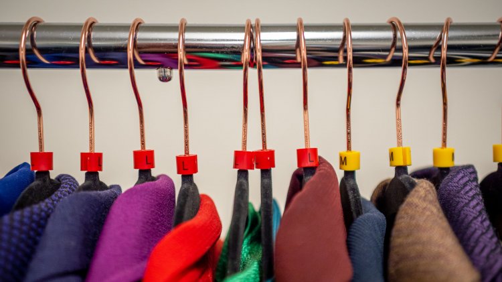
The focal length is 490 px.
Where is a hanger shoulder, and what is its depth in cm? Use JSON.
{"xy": [238, 222], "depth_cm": 27.8}
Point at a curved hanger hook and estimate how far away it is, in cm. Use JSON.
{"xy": [84, 73], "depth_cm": 31.0}
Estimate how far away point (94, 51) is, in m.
0.318
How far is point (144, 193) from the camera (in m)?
0.281
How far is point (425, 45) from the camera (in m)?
0.325
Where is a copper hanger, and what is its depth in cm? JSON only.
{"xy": [241, 174], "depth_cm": 30.0}
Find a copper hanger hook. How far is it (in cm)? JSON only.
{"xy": [25, 70], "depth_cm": 31.0}
